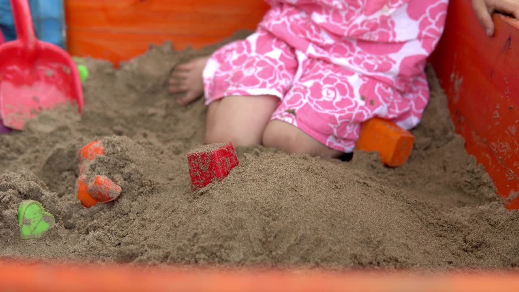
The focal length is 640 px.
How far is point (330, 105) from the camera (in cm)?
84.5
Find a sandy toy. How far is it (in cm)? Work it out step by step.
Location: (96, 182)
Endpoints: (87, 144), (98, 202)
Size in the image = √((98 − 87)² + (202 − 144)²) = 59 px
True size ≈ 6.6 cm
Distance = focal length × true size / size in the image = 640 × 6.6 / 59 = 71.6 cm
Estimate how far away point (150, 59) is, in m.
1.051
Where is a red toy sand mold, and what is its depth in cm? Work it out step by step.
Location: (211, 164)
Endpoints: (190, 177), (233, 149)
Size in the image = √((233 − 190)² + (177 − 149)²) = 51 px
True size ≈ 5.5 cm
Distance = focal length × true size / size in the image = 640 × 5.5 / 51 = 69.0 cm
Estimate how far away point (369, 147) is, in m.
0.854
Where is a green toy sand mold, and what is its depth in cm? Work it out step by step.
Location: (33, 220)
Endpoints: (25, 200), (40, 236)
Size in the image = √((40 − 25)² + (236 − 200)²) = 39 px
True size ≈ 4.1 cm
Distance = focal length × true size / size in the image = 640 × 4.1 / 39 = 67.3 cm
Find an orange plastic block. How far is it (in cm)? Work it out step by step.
Location: (386, 141)
Endpoints: (361, 129), (410, 153)
Size in the image = √((410 − 361)² + (153 − 129)²) = 55 px
True size ≈ 7.2 cm
Distance = focal length × true size / size in the image = 640 × 7.2 / 55 = 83.8 cm
